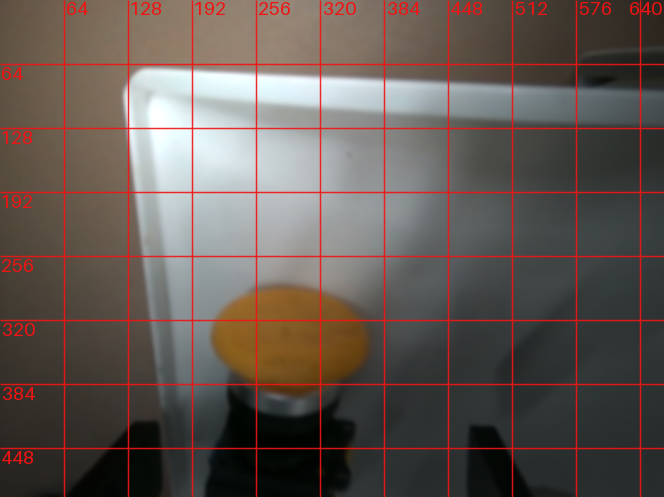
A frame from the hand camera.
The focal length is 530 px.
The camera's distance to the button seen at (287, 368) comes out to 5 inches.
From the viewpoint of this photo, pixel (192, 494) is 7 inches away.
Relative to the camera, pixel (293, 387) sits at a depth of 5 inches.
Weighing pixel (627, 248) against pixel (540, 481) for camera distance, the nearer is pixel (627, 248).
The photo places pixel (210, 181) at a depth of 6 inches.
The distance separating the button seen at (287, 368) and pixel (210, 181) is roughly 2 inches.
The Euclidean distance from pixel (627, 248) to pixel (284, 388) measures 4 inches.
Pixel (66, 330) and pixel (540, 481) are 14 inches apart.
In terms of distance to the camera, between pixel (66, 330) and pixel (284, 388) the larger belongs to pixel (66, 330).
